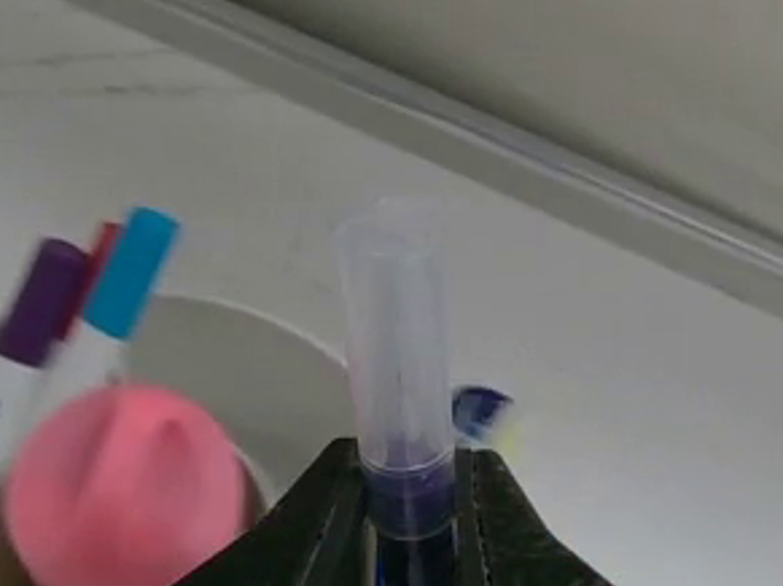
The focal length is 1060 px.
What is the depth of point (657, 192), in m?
0.453
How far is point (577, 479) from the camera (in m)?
0.375
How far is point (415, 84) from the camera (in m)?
0.458
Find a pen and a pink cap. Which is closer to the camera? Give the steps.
Pen: at (399, 364), depth ≈ 11.5 cm
Pink cap: at (122, 495), depth ≈ 18.2 cm
Depths: 11.5 < 18.2
Closer: pen
